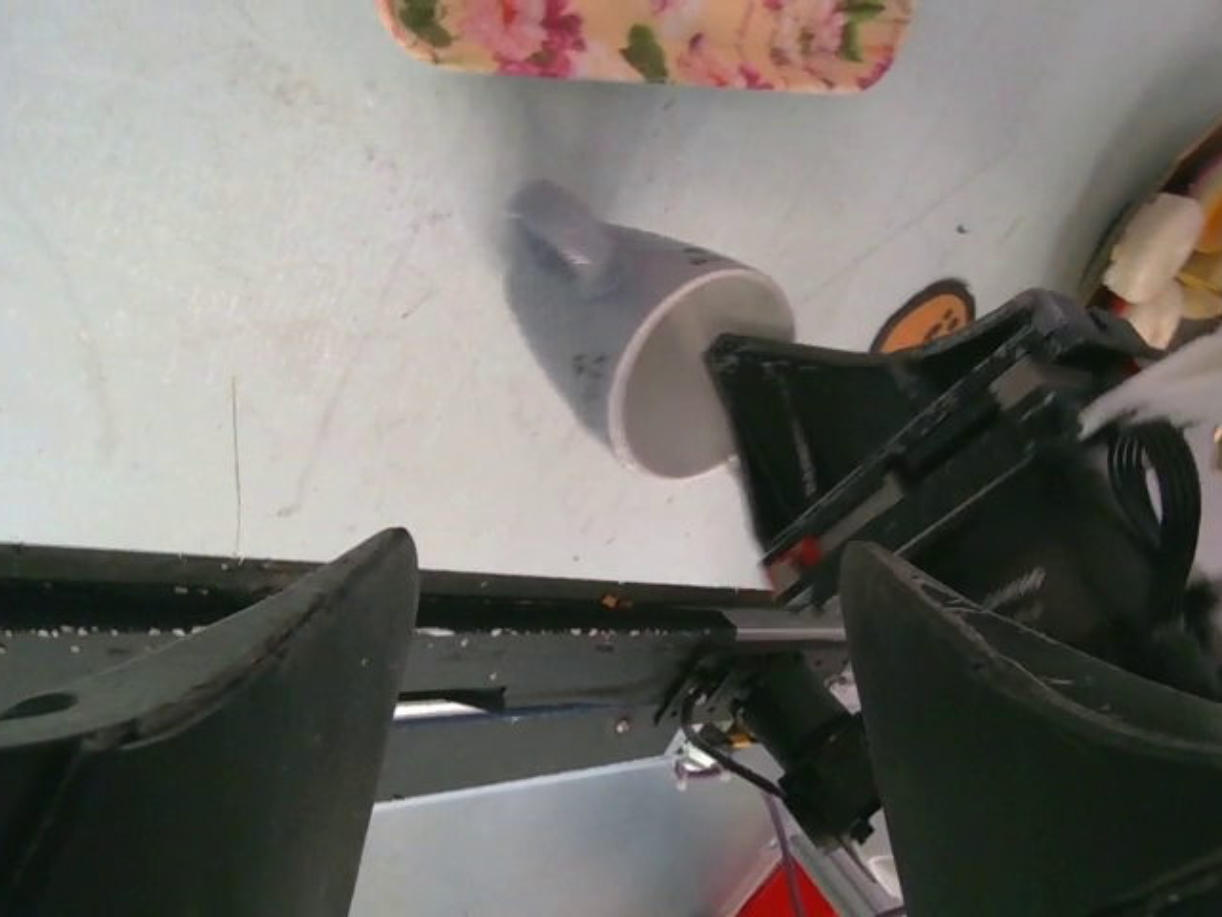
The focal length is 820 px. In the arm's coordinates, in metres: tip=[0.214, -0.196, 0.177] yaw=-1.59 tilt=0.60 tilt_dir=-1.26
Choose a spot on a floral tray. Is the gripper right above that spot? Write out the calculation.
Floral tray: pixel (793, 46)
Going straight down, the gripper lands at: (338, 224)
Error right in the image ≈ 0.181 m
Error up in the image ≈ 0.029 m
Image right, in the arm's axes = (cos(yaw), sin(yaw)) = (cos(-1.59), sin(-1.59)) = (-0.019, -1.000)
Image up, in the arm's axes = (-sin(yaw), cos(yaw)) = (1.000, -0.019)
Move = error right * image right + error up * image up = 0.181 * (-0.019, -1.000) + 0.029 * (1.000, -0.019) = (0.026, -0.182) m
New position = tip + move = (0.214, -0.196) + (0.026, -0.182) = (0.240, -0.378) m
Distance to move = sqrt(0.026^2 + (-0.182)^2) = 0.184 m
Lined up (within 0.02 m)? 0.184 >= 0.02, so no
